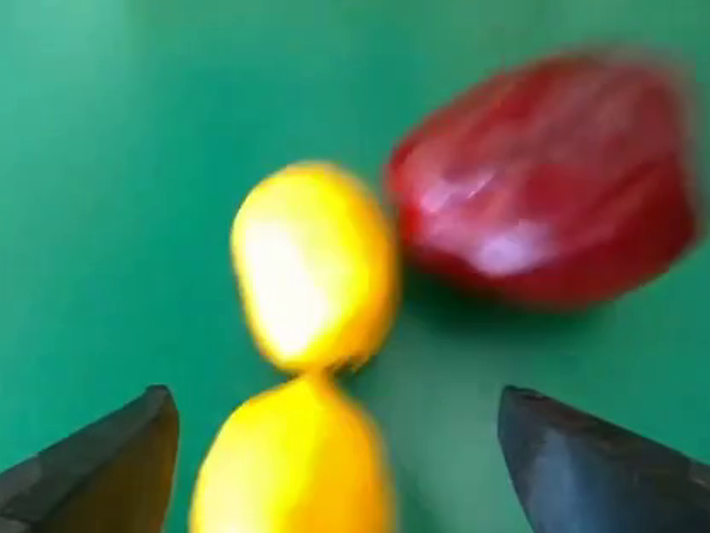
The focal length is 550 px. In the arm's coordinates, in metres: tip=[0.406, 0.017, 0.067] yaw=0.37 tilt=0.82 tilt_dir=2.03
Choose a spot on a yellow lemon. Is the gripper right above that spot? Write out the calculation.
Yellow lemon: at (292, 521)
Going straight down, the gripper lands at: (344, 441)
Offset right in the image: about -0.013 m
Offset up in the image: about -0.019 m
Image right, in the arm's axes = (cos(yaw), sin(yaw)) = (cos(0.37), sin(0.37)) = (0.932, 0.362)
Image up, in the arm's axes = (-sin(yaw), cos(yaw)) = (-0.362, 0.932)
Move = offset right * image right + offset up * image up = -0.013 * (0.932, 0.362) + (-0.019) * (-0.362, 0.932) = (-0.005, -0.022) m
Goal = tip + move = (0.406, 0.017) + (-0.005, -0.022) = (0.401, -0.005) m
Length of the move = sqrt((-0.005)^2 + (-0.022)^2) = 0.023 m
Lined up (within 0.02 m)? 0.023 >= 0.02, so no
